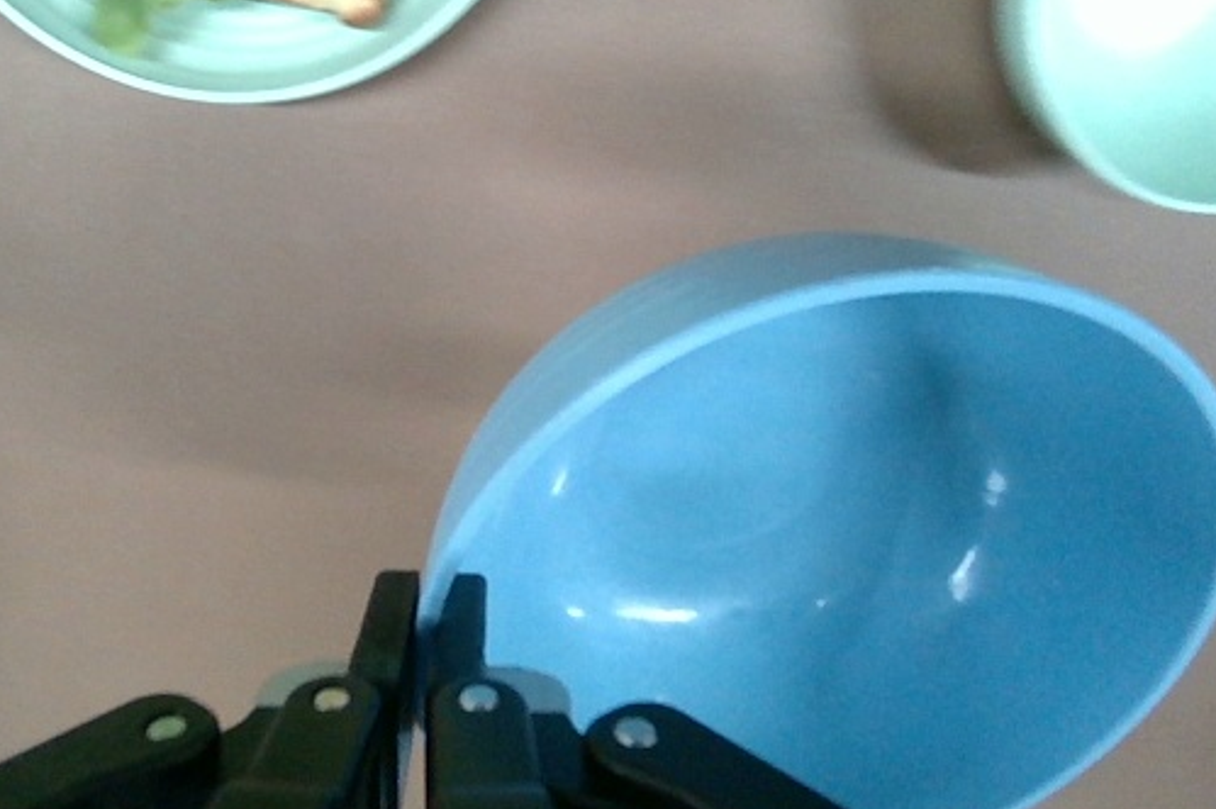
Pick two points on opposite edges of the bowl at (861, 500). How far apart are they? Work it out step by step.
True size ≈ 12.8 cm
Opposite edges: (508, 386), (1200, 644)
Apparent size = √((1200 - 508)² + (644 - 386)²) = 739 px
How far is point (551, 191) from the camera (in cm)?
32.5
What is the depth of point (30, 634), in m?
0.378
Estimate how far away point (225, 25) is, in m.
0.299
